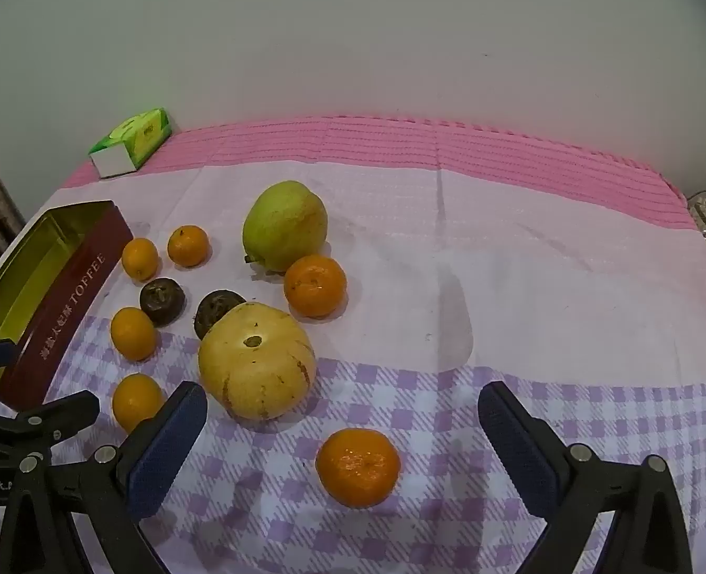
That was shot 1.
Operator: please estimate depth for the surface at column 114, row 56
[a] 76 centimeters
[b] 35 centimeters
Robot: b
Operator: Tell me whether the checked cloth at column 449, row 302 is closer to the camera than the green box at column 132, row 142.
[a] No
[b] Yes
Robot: b
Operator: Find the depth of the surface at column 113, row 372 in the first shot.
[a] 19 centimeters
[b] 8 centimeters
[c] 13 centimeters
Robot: a
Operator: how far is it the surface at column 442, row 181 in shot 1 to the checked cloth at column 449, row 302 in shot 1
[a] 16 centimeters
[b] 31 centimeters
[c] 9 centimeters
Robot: a
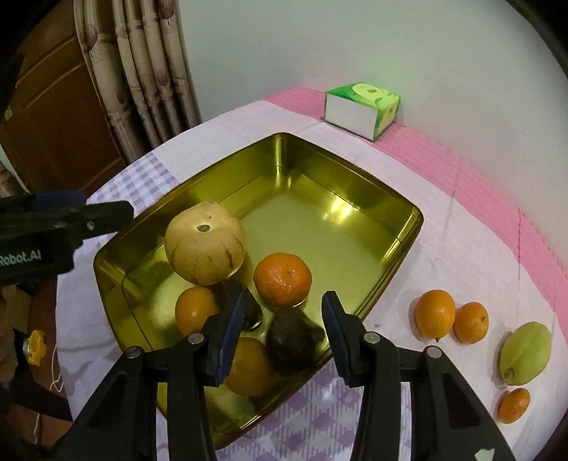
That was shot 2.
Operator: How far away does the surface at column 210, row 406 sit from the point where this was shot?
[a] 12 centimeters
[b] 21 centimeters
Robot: a
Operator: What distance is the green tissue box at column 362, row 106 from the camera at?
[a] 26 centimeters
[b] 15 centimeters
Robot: a
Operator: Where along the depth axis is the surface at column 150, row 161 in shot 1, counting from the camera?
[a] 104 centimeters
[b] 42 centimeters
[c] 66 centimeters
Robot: b
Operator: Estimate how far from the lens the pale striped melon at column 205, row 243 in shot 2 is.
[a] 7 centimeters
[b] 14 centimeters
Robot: b
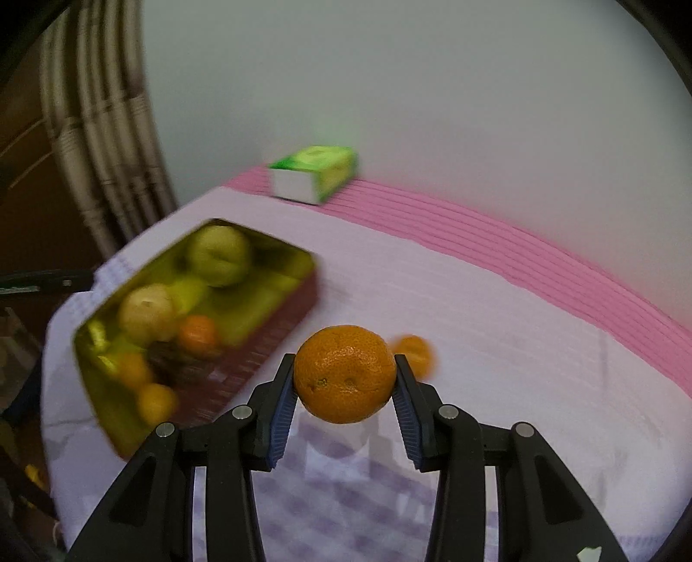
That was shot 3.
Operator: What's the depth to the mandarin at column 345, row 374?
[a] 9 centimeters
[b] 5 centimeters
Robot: a
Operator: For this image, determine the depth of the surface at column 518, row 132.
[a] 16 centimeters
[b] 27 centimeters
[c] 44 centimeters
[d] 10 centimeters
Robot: b
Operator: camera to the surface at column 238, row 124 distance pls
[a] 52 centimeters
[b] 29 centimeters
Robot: a
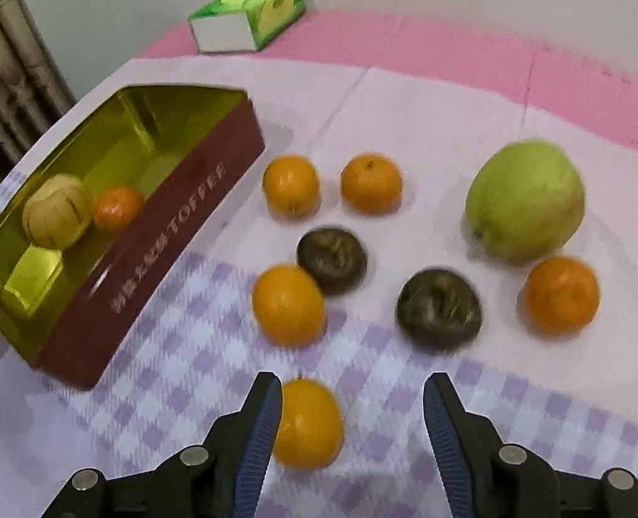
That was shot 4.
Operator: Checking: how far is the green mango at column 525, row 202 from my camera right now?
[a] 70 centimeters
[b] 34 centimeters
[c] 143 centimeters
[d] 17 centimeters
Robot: d
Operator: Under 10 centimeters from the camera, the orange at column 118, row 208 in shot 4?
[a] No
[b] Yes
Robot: a
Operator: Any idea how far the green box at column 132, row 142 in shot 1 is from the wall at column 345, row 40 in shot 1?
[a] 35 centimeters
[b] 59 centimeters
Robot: a
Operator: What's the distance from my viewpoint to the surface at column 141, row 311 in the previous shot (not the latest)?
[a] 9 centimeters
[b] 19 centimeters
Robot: b
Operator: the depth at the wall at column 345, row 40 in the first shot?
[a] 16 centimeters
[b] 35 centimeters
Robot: b
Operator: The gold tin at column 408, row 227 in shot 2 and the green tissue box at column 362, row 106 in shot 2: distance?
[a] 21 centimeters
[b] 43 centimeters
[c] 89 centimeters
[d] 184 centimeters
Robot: a
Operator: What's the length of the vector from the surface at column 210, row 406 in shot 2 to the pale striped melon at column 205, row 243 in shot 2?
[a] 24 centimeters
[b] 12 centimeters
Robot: b
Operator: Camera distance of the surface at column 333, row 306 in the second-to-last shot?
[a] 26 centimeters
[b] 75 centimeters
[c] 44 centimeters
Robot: a
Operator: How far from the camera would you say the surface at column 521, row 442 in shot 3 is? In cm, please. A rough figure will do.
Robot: 6 centimeters
